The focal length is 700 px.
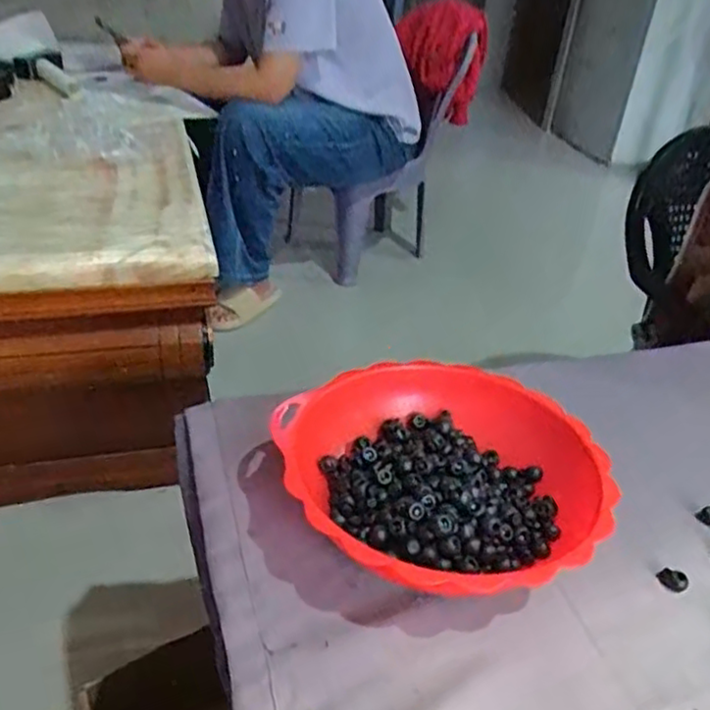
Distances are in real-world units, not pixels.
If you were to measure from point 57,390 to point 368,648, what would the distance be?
0.875 meters

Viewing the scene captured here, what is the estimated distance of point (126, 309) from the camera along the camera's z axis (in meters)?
1.100

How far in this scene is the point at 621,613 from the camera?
50.4 centimetres

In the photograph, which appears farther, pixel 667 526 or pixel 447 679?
pixel 667 526

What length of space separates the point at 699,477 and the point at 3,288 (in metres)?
0.939

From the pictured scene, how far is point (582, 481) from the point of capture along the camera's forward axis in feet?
1.770

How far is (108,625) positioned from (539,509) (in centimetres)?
81.7

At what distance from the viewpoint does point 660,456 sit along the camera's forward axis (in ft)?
2.126

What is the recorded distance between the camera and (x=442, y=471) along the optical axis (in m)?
0.546

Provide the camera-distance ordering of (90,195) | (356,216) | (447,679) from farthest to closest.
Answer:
(356,216), (90,195), (447,679)

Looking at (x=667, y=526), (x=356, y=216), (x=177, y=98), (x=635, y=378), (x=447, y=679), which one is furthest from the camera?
(x=356, y=216)

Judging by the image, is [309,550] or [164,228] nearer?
[309,550]

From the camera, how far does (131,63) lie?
1.627 m

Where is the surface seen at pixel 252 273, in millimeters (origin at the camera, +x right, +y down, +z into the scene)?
(-286, -226, 1946)

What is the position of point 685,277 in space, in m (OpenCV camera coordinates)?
(0.488, -0.113, 1.049)

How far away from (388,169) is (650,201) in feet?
3.202

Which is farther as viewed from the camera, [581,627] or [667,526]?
[667,526]

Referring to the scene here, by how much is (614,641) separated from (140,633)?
2.659 ft

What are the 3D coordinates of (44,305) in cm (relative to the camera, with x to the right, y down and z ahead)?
(-47.3, -7.5, 105.4)

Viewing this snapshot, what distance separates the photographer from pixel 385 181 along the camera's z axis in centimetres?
205.4

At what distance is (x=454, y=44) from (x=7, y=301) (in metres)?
1.469

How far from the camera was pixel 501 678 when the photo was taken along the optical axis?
0.450 m

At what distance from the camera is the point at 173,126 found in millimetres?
1678
